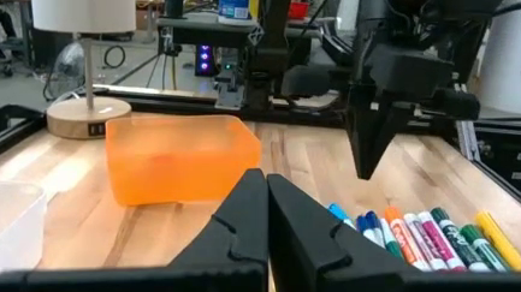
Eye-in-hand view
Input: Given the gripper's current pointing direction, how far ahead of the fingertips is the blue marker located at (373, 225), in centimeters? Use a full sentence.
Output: Depth-wise, along the approach, the blue marker located at (373, 225) lies in front of the fingers by 21.4 cm.
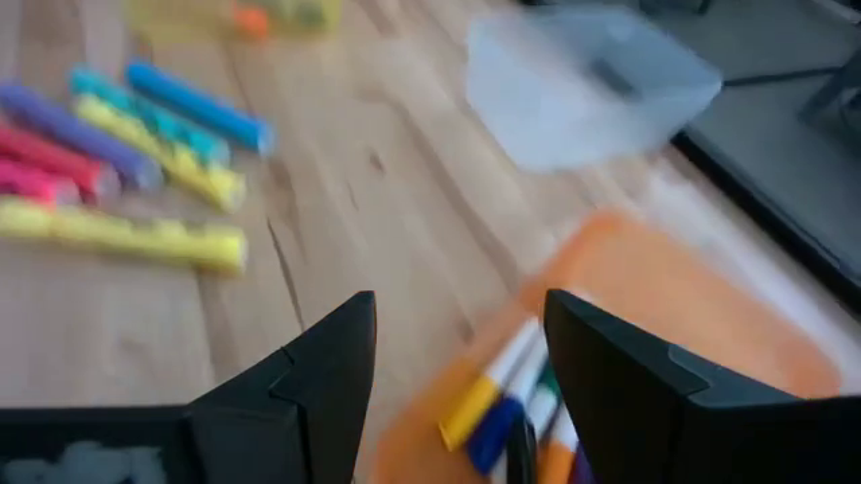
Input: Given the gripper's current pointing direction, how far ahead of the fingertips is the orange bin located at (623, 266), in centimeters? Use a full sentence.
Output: Depth-wise, along the approach, the orange bin located at (623, 266) lies in front of the fingers by 16.8 cm.
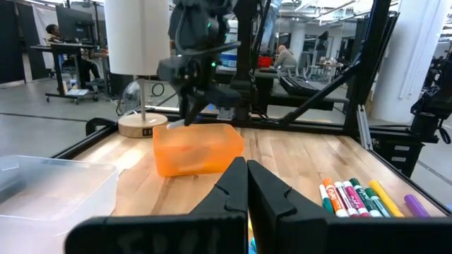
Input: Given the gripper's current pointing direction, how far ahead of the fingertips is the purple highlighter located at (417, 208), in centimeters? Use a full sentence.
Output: Depth-wise, along the approach, the purple highlighter located at (417, 208) lies in front of the fingers by 18.1 cm.
